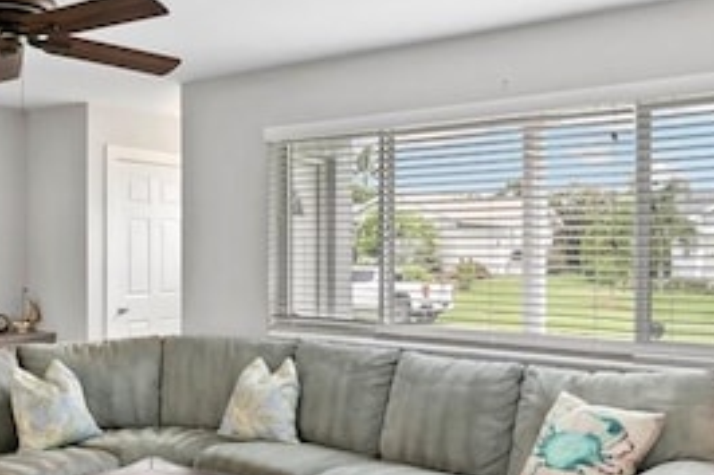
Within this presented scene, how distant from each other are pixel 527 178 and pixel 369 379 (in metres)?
1.23

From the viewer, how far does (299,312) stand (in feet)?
15.1

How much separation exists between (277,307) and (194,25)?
1759 millimetres

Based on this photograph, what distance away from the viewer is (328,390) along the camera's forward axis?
3.89 m

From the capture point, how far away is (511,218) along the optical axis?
12.9 ft

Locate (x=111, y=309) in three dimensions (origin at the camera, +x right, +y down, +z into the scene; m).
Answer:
(-1.86, 0.55, 5.68)

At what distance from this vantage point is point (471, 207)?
4.04 metres

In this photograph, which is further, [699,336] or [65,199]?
[65,199]

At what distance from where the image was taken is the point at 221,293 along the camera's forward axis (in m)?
4.87

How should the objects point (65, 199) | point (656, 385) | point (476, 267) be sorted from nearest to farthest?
point (656, 385) → point (476, 267) → point (65, 199)

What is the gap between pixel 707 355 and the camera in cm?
348

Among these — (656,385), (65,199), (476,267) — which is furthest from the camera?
(65,199)

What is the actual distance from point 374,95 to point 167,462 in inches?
87.3

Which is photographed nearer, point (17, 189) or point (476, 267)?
point (476, 267)

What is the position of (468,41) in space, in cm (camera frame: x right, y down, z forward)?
(54, -98, 406)

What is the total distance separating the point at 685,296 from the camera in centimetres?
351

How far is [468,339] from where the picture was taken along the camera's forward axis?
4.05 meters

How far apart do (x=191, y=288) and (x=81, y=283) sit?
3.64ft

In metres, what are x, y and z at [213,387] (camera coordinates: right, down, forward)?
(-0.80, 0.82, 4.19)

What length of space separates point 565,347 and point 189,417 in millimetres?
1959

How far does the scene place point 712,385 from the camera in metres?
3.18

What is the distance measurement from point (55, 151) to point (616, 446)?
4466 mm

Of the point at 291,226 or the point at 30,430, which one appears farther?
the point at 291,226
